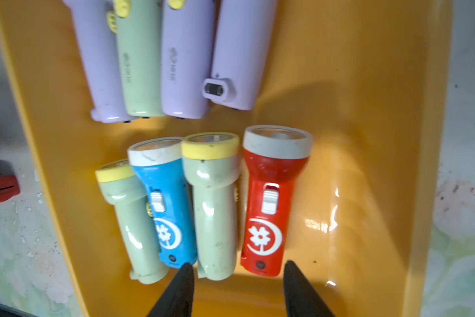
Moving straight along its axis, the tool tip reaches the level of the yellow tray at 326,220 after seven centimetres.
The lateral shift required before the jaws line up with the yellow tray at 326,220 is eight centimetres right.
